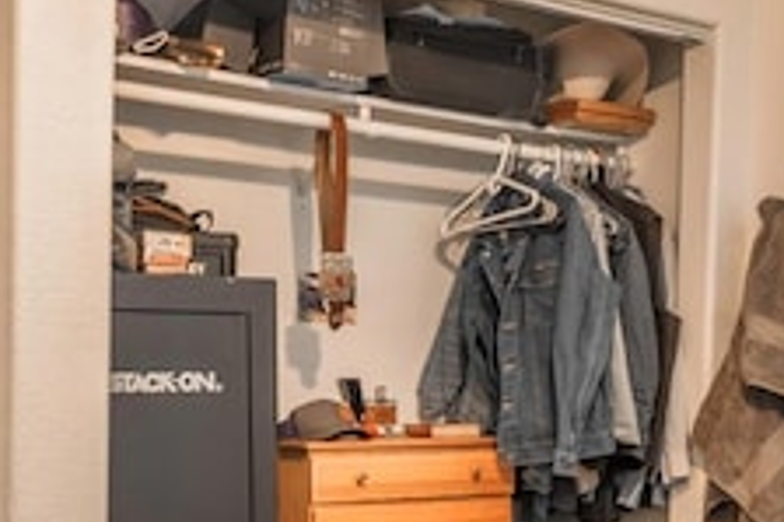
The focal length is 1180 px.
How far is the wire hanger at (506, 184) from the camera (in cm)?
312.4
